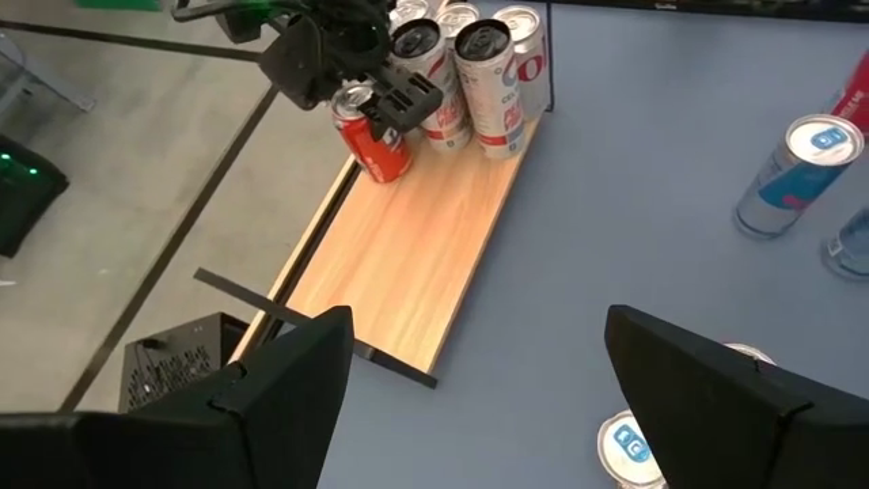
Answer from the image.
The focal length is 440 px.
(1) If the photo were rotated 180 degrees, which side of the slim can located at (819,148) would the silver can located at (530,59) be on, left or right?
Solution: Right
(2) With a gradient filter shading the lower part of the frame, which of the slim can located at (819,148) or the silver can located at (530,59) receives heavier shading?
Solution: The slim can
(3) Which side of the slim can located at (819,148), right or left from the camera's view, can a gripper come in from sideways with no risk of bumping the silver can located at (530,59)?
Solution: Right
(4) Turn the image a quarter turn counterclockwise. Which of the white can located at (626,455) or the red can located at (382,155) would then be further right?
Solution: The white can
(5) First claim: the silver can located at (530,59) is closer to the camera than the white can located at (626,455). Second claim: the white can located at (626,455) is closer to the camera than the silver can located at (530,59). Which should be rejected, the second claim or the first claim?
Solution: The first claim
